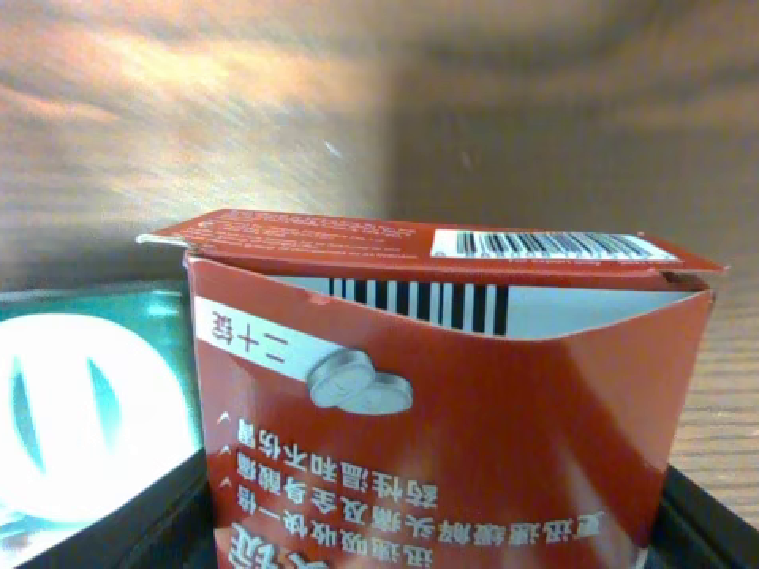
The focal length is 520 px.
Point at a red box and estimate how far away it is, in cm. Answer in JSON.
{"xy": [443, 364], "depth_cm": 6.0}
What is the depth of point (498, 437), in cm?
6.1
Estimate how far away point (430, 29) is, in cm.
13.9
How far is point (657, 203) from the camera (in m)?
0.147
